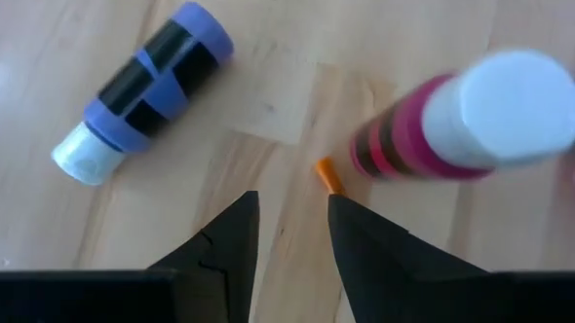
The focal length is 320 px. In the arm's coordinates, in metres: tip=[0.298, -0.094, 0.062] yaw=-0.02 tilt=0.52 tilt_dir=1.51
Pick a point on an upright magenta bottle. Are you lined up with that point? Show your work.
Upright magenta bottle: pixel (469, 119)
Going straight down, the gripper lands at: (283, 205)
Offset right in the picture: about 0.035 m
Offset up in the picture: about 0.020 m
Picture right, in the arm's axes = (cos(yaw), sin(yaw)) = (cos(-0.02), sin(-0.02)) = (1.000, -0.020)
Picture up, in the arm's axes = (-sin(yaw), cos(yaw)) = (0.020, 1.000)
Move = offset right * picture right + offset up * picture up = 0.035 * (1.000, -0.020) + 0.020 * (0.020, 1.000) = (0.035, 0.019) m
New position = tip + move = (0.298, -0.094) + (0.035, 0.019) = (0.333, -0.075) m
Distance to move = sqrt(0.035^2 + 0.019^2) = 0.040 m
Lined up (within 0.02 m)? 0.040 >= 0.02, so no
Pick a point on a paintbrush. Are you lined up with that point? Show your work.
Paintbrush: pixel (329, 175)
Going straight down, the gripper lands at: (283, 205)
Offset right in the picture: about 0.024 m
Offset up in the picture: about 0.015 m
Picture right, in the arm's axes = (cos(yaw), sin(yaw)) = (cos(-0.02), sin(-0.02)) = (1.000, -0.020)
Picture up, in the arm's axes = (-sin(yaw), cos(yaw)) = (0.020, 1.000)
Move = offset right * picture right + offset up * picture up = 0.024 * (1.000, -0.020) + 0.015 * (0.020, 1.000) = (0.024, 0.015) m
New position = tip + move = (0.298, -0.094) + (0.024, 0.015) = (0.322, -0.079) m
Distance to move = sqrt(0.024^2 + 0.015^2) = 0.028 m
Lined up (within 0.02 m)? 0.028 >= 0.02, so no
